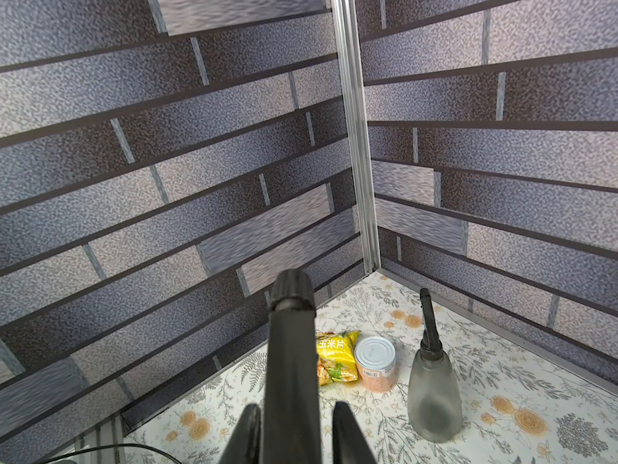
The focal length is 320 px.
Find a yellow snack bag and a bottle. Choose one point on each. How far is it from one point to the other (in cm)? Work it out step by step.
Yellow snack bag: pixel (334, 347), depth ≈ 64.2 cm
Bottle: pixel (435, 402), depth ≈ 47.5 cm
Gap in the image plane ≈ 13.1 cm
Depth gap = 64.2 - 47.5 = 16.7 cm
Total distance = √(gap in the image plane² + depth gap²) = √(13.1² + 16.7²) = 21.2 cm
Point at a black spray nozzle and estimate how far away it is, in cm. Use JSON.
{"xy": [432, 349], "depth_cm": 44.6}
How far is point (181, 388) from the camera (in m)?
0.740
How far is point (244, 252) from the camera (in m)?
0.731
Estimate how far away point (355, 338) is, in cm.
66.4
